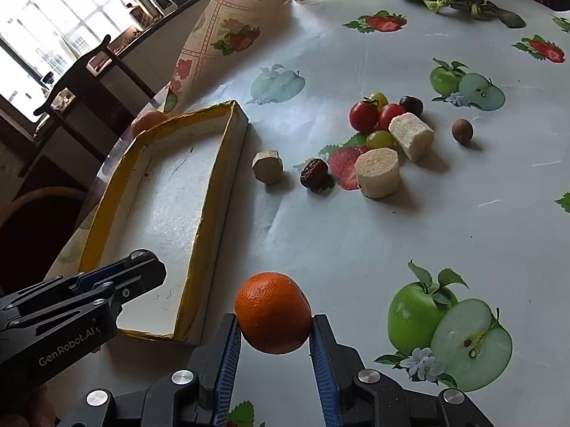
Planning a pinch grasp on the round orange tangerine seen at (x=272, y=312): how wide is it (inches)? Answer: 1.1in
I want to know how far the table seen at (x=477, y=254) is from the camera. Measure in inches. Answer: 6.7in
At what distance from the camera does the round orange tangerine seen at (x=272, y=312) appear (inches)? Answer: 4.1in
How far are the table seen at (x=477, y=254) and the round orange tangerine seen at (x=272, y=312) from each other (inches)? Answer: 6.4in
